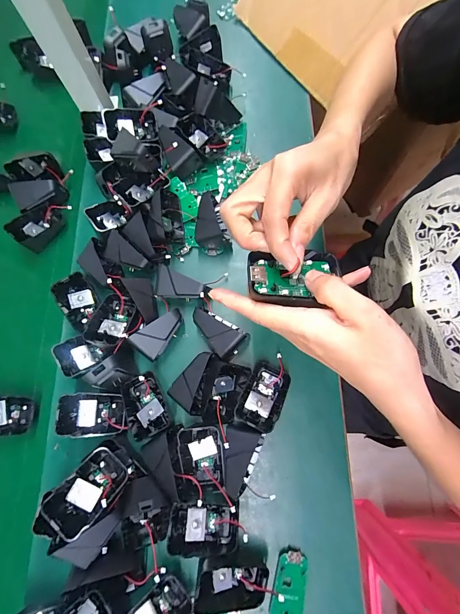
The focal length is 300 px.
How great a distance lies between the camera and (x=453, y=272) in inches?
9.63

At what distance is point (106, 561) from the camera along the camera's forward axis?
0.289 meters

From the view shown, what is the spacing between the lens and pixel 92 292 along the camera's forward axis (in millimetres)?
378

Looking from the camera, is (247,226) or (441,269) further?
(441,269)

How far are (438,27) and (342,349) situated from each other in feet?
0.988

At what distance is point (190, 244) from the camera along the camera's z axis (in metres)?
0.402

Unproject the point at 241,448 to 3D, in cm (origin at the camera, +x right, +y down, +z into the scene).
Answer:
(1.2, 14.3, 30.1)

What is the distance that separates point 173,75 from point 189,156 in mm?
166

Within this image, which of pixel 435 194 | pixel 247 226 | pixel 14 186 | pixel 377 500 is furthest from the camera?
pixel 377 500

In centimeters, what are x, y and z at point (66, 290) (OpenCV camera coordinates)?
(-20.4, -2.0, 37.1)

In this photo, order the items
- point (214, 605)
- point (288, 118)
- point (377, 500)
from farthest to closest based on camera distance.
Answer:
point (377, 500), point (288, 118), point (214, 605)

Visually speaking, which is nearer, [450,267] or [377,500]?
[450,267]

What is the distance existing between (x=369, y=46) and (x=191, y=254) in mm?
304

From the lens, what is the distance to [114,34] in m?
0.439

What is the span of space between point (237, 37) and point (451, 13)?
1.278 feet

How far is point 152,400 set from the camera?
1.124ft

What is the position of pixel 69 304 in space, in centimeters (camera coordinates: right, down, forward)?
(-20.3, -0.4, 37.6)

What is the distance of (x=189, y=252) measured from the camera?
405 millimetres

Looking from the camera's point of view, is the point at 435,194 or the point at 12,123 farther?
the point at 12,123

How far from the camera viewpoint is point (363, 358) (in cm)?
18.9

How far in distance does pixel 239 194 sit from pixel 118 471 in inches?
11.38

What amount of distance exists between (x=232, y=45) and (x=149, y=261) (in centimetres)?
43.1

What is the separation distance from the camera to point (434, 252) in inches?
9.88
